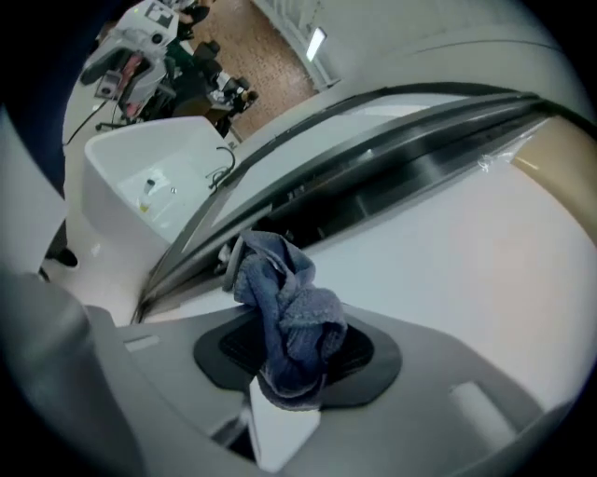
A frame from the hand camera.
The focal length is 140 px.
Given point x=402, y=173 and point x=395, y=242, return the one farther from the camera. Between point x=402, y=173 and point x=395, y=242, the greater distance from the camera belongs to point x=402, y=173.
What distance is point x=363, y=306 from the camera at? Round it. The distance from the camera to point x=363, y=306 comes out to 0.13 metres.
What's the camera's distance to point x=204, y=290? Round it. The distance between the lens and point x=204, y=290 is 0.29 metres.
